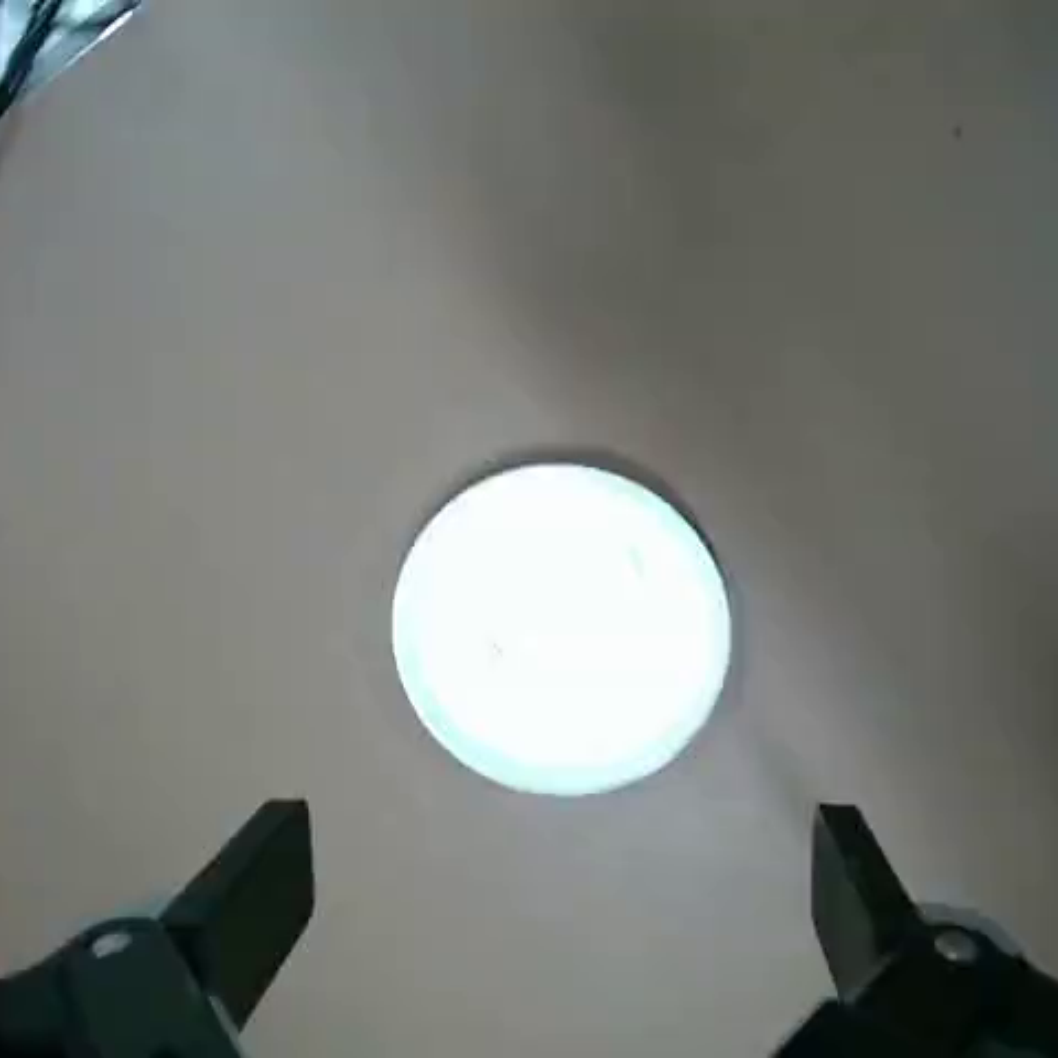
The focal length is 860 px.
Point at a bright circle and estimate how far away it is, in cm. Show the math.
Location: (560, 611)
Opposite edges: (393, 630), (730, 630)
Size in the image = 730 − 393 = 337 px
Actual size ≈ 18.6 cm
Depth = focal length × actual size / size in the image = 860 × 18.6 / 337 = 47.5 cm
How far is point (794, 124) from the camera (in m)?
0.45
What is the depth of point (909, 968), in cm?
9.3
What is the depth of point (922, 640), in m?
0.48
